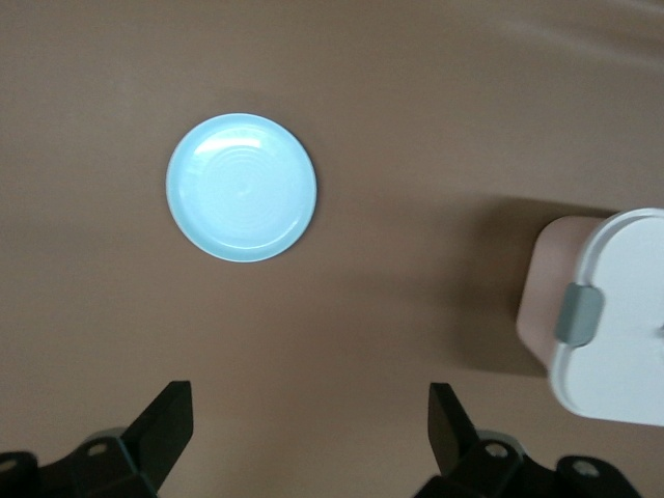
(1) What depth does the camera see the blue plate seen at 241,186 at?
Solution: roughly 51.5 centimeters
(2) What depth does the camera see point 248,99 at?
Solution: roughly 50.0 centimeters
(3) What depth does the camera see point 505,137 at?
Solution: roughly 52.8 centimeters
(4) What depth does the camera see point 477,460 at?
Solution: roughly 10.2 centimeters
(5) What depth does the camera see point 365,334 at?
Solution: roughly 57.4 centimeters
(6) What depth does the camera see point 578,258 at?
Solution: roughly 42.0 centimeters
